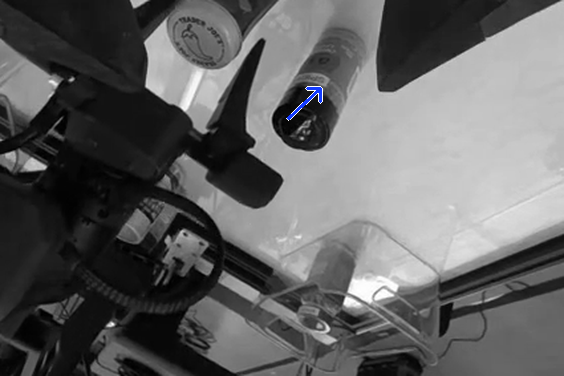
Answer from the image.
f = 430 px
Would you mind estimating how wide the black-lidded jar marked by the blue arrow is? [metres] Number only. 0.041
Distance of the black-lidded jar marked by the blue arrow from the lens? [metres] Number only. 0.308
